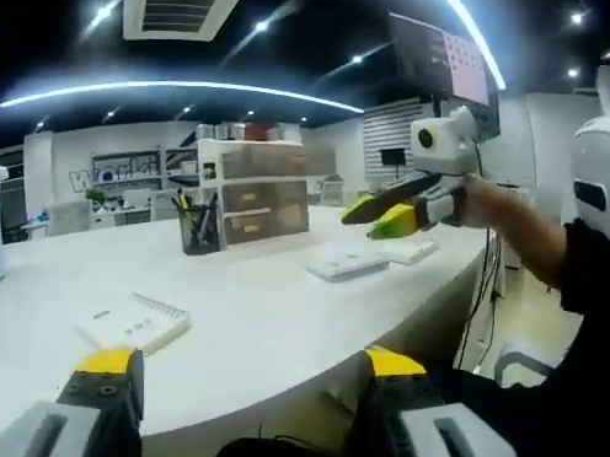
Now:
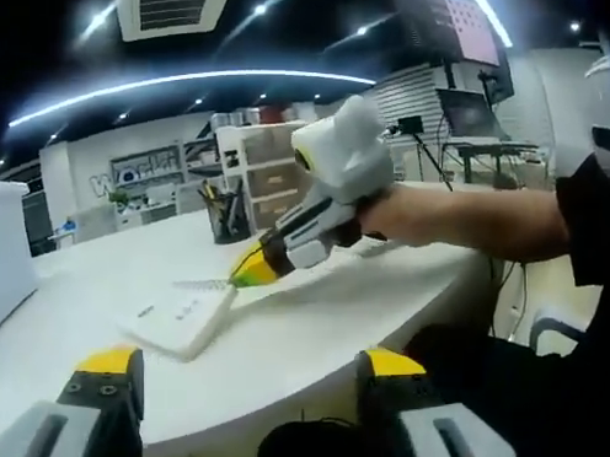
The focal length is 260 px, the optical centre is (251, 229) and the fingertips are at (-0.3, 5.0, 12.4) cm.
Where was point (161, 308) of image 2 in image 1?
[124, 311]
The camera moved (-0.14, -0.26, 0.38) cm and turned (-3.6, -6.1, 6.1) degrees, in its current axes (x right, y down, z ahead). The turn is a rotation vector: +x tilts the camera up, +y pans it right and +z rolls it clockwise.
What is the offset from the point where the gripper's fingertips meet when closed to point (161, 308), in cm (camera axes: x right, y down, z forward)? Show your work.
Same point in image 1: (124, 311)
Lens distortion: too large to triangulate
Estimated depth ≈ 25.3 cm
Right of the camera ≈ -9.4 cm
Down from the camera ≈ 8.3 cm
Offset = (right, down, depth) - fingertips = (-9.4, 8.3, 25.3) - (-0.3, 5.0, 12.4) = (-9.1, 3.3, 12.9) cm
Is that point where the fingertips would close? no
